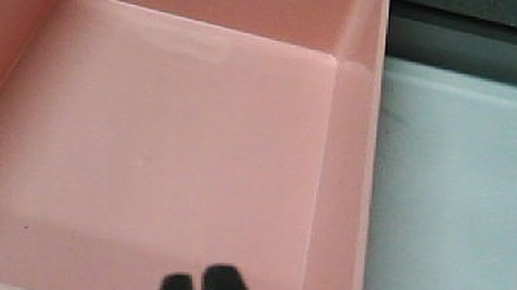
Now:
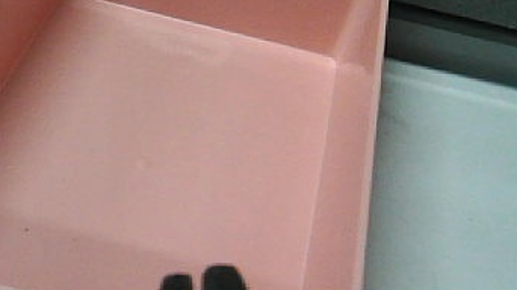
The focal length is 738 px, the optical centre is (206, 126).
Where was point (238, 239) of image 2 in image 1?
[238, 237]
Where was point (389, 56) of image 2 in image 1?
[390, 54]
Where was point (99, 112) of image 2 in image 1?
[98, 109]
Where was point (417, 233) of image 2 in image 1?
[418, 231]
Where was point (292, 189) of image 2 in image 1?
[292, 187]
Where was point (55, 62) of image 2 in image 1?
[54, 59]
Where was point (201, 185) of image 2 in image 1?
[201, 182]
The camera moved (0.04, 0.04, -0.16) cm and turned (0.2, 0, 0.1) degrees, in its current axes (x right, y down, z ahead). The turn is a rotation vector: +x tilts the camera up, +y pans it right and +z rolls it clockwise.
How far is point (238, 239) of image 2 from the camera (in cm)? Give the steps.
Match in image 1: (238, 237)
Lens distortion: small
Corrected for the turn = (238, 237) rotated by (-0.2, 0, -0.1) degrees = (238, 240)
Disparity in y = 240 − 239 = 1 px, too small to triangulate
Depth ≈ 42.5 cm
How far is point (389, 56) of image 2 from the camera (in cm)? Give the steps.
Match in image 1: (390, 54)
Lens distortion: small
Corrected for the turn = (390, 54) rotated by (-0.2, 0, -0.1) degrees = (390, 56)
Disparity in x = 390 − 389 = 1 px, too small to triangulate
Depth ≈ 55.9 cm
